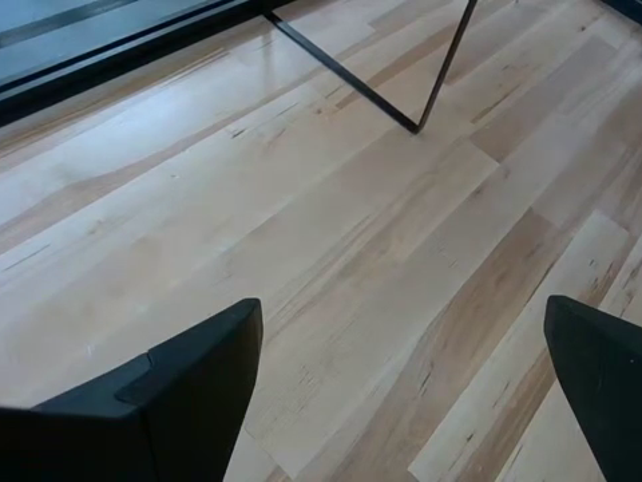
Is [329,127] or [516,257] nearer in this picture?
[516,257]

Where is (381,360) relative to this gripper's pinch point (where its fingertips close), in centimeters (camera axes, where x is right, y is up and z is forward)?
(1.8, -5.7, 16.9)

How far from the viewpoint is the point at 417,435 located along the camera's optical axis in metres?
0.255

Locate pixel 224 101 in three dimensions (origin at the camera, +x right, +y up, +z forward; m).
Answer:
(-0.081, 0.118, 0.375)

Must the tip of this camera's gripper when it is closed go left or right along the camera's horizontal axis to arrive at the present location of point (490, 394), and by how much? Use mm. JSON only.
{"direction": "right", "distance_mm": 89}

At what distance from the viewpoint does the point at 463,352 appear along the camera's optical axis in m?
0.284

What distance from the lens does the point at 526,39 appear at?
48.0 cm

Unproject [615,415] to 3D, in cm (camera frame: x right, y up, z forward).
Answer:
(5.5, -3.3, 7.4)

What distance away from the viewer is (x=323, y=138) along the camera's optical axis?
14.46 inches

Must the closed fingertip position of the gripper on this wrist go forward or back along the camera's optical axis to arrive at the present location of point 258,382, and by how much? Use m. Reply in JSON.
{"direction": "forward", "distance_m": 0.156}

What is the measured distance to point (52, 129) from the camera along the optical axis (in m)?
0.341

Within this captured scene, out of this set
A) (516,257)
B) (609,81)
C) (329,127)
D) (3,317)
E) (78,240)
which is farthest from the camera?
(609,81)

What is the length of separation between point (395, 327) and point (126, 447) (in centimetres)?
24.3

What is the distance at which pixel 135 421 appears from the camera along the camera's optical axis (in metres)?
0.062

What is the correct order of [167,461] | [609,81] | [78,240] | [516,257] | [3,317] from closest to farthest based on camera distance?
1. [167,461]
2. [3,317]
3. [78,240]
4. [516,257]
5. [609,81]

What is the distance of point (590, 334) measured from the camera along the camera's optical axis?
81 mm

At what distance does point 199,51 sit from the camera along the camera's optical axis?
40.3cm

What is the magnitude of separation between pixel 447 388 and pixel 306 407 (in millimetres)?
90

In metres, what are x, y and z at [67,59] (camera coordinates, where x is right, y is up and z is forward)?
(-0.203, 0.146, 0.370)

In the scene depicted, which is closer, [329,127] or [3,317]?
[3,317]

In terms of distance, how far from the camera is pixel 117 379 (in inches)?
2.75

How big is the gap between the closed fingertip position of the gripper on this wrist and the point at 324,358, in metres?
0.176

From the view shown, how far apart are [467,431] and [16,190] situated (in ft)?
1.101

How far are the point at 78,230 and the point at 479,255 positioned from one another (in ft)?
0.929

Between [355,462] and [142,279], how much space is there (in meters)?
0.174

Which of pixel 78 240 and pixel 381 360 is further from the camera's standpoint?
pixel 78 240

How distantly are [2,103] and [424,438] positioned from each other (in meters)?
0.378
